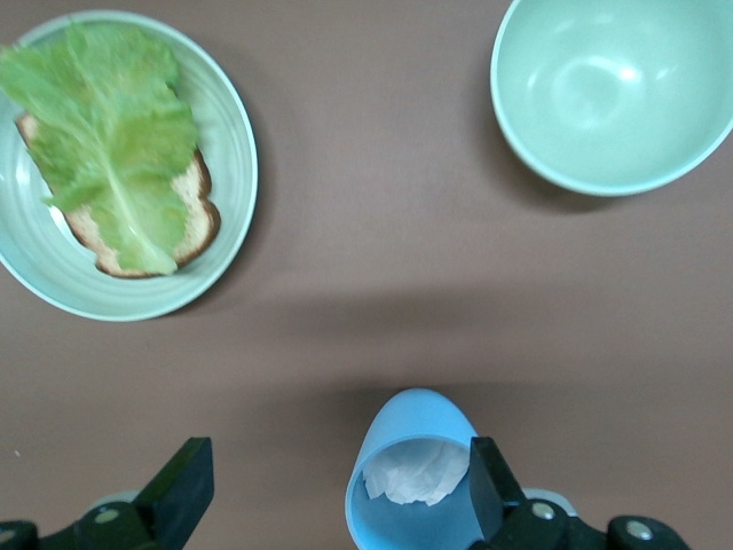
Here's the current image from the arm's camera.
**Question:** the 3d offset from hand to the green bowl @ <612, 91> in hand frame
**Answer:** To get to the green bowl @ <612, 91>: 6.4 inches right, 6.7 inches up and 5.0 inches forward.

**Question:** From the camera, how far is the green plate @ <41, 252>?
**Answer:** About 12.2 inches from the camera.

**Question:** does the light-blue cup @ <418, 413> fall within 6.9 inches of gripper tips
Return a boolean.
**Answer:** true

**Question:** How far above or below the gripper's pointing line is the green plate @ <41, 252> in the wrist camera image?
**Answer:** Offset is 2.7 inches up.

**Question:** Is the green plate @ <41, 252> leftwards compared to the claw? Return a boolean.
**Answer:** true

